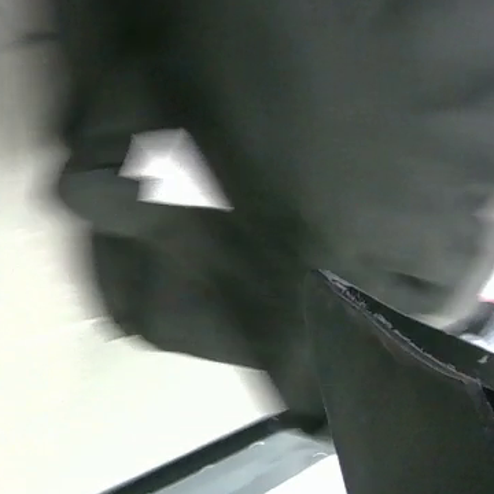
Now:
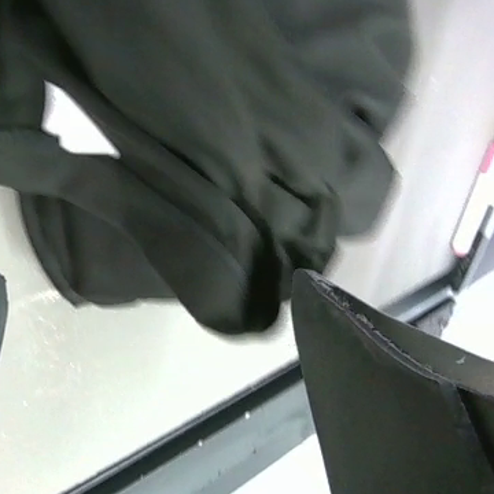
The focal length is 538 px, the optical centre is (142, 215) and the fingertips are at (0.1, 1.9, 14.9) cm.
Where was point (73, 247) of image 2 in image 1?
[142, 291]
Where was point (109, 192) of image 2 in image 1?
[193, 242]
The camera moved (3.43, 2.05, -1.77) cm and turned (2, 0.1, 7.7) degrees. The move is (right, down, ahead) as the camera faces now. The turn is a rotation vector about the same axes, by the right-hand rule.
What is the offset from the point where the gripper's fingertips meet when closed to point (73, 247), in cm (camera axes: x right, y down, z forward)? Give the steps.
In image 1: (142, 291)
Lens distortion: small
With the camera's turn undone = (142, 291) rotated by (-2, -0.1, -7.7) degrees = (153, 310)
Disparity in x = 153 − 73 = 80 px
Pixels from centre = 153 − 142 = 11 px
Depth = (focal length × move right − pixels from centre × move ahead) / disparity = (538 × 3.43 − 11 × (-1.77)) / 80 = (1845.34 − (-19.47)) / 80 = 1864.81 / 80 = 23.3 cm
Right of the camera = (x − centre x) × depth / focal length = (73 − 142) × 23.3 / 538 = -3.0 cm
Down from the camera = (y − centre y) × depth / focal length = (247 − 215) × 23.3 / 538 = 1.4 cm
From the fingertips = (right, down, depth) − fingertips = (-3.0, 1.4, 23.3) − (0.1, 1.9, 14.9) = (-3.1, -0.5, 8.4) cm
Would the fingertips close on that exact spot? no
